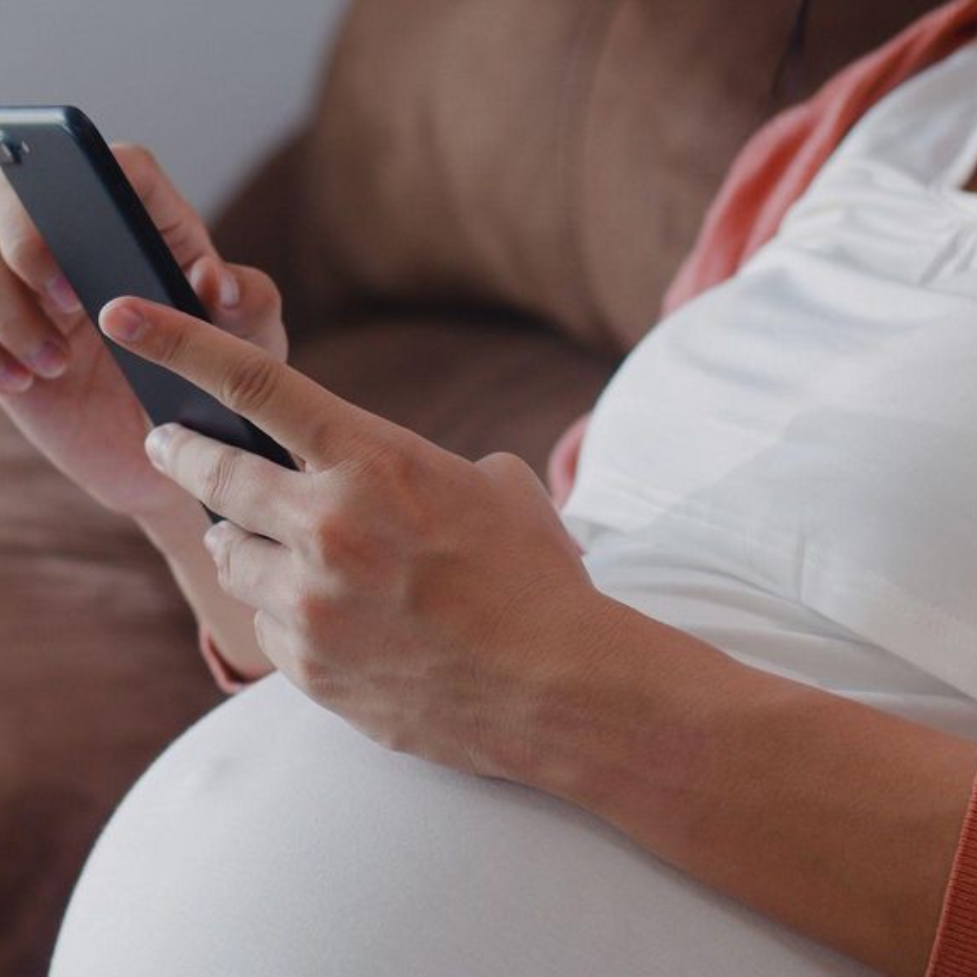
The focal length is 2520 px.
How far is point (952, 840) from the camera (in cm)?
72.5
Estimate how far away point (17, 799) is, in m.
1.014
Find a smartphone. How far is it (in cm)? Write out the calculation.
Position in the image: (111, 253)
Endpoints: (16, 107), (284, 465)
Span in the image = sqrt((284 - 16)**2 + (465 - 107)**2) = 447 px
True span ~ 14.5 cm
Depth = focal length * true span / span in the image = 2520 * 14.5 / 447 = 81.7 cm
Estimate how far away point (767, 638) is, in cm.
82.3
